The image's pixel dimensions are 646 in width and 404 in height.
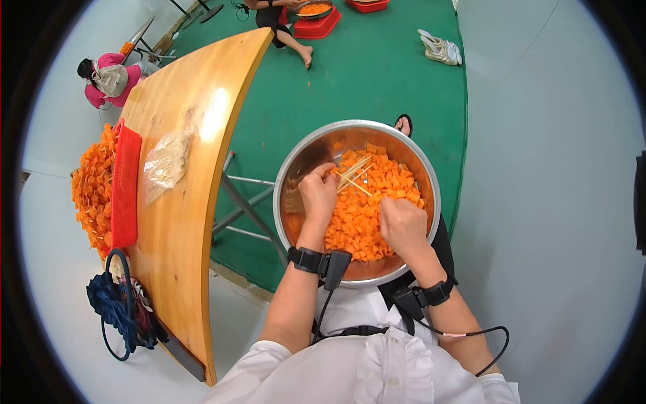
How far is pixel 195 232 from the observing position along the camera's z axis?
0.868 ft

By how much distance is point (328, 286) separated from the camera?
32.4cm

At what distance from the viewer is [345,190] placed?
426 millimetres

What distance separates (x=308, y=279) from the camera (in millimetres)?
310

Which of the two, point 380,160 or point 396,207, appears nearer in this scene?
point 396,207

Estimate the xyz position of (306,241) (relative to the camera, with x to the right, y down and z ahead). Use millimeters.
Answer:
(-47, 60, 319)

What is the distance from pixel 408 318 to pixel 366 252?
0.514 feet

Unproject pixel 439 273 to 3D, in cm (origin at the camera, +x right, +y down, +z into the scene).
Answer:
(16.6, 11.2, 29.0)

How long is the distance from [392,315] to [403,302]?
3.6 cm

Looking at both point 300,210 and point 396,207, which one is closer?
point 396,207

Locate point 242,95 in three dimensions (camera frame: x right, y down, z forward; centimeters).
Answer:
(-15.2, -17.5, 27.8)

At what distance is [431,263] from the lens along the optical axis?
0.295m

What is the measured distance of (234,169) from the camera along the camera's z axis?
1073 millimetres

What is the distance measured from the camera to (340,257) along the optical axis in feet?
1.056

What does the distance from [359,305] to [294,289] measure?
123 millimetres

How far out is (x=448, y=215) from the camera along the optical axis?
899mm

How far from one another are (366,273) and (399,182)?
8.10 inches

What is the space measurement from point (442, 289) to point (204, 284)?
38.4 cm

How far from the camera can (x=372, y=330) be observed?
29.9cm

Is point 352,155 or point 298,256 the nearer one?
point 298,256

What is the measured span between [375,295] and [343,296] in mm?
62
